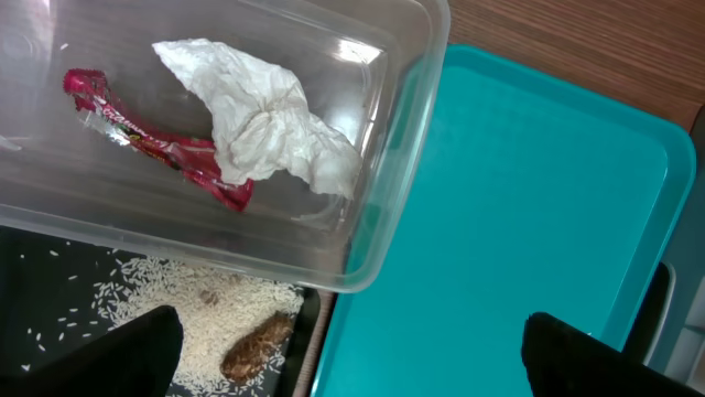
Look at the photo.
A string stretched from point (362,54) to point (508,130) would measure 14.9 cm.
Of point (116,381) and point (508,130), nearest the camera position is point (116,381).
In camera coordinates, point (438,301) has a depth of 34.3 cm.
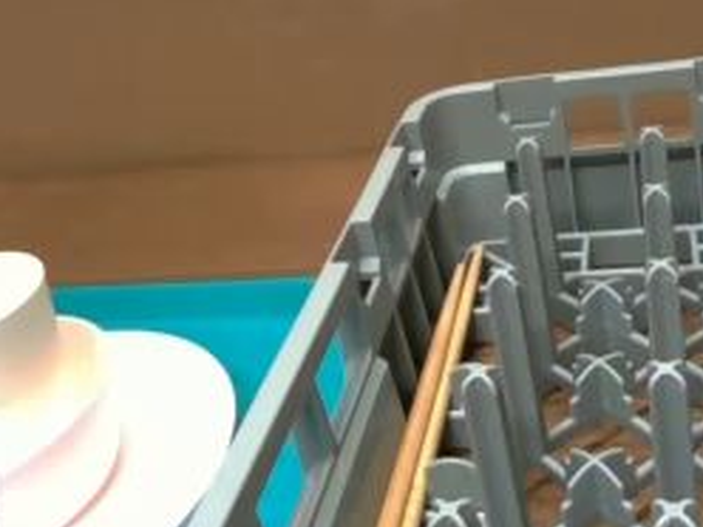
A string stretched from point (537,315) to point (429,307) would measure 5.4 cm.
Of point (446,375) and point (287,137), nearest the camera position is point (446,375).
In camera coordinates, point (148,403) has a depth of 42.0 cm.
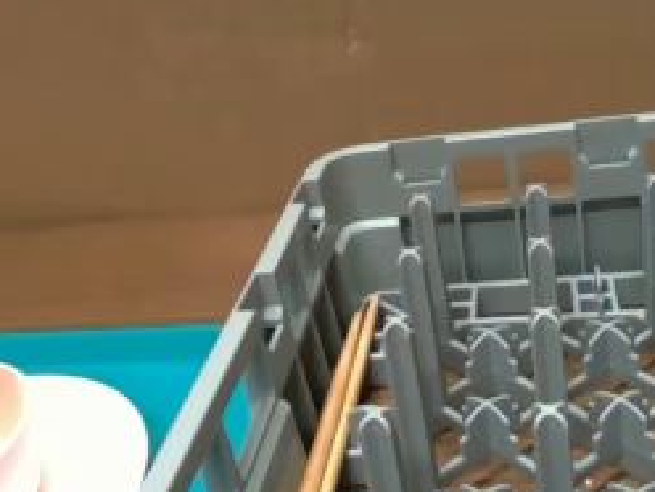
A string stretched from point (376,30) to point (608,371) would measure 30.6 cm.
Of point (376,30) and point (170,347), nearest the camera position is point (170,347).
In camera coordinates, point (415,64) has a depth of 59.9 cm.
